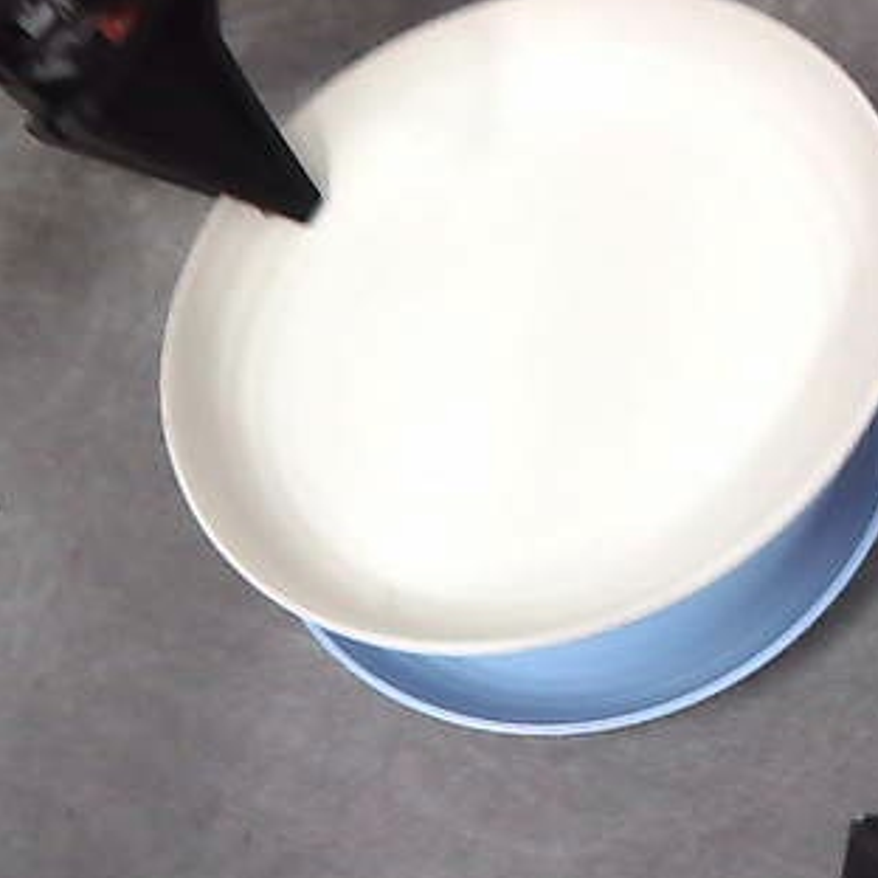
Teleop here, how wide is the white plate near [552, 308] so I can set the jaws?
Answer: 8.0 in, roughly.
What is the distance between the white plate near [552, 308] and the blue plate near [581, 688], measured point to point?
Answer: I'd say 4.4 in.
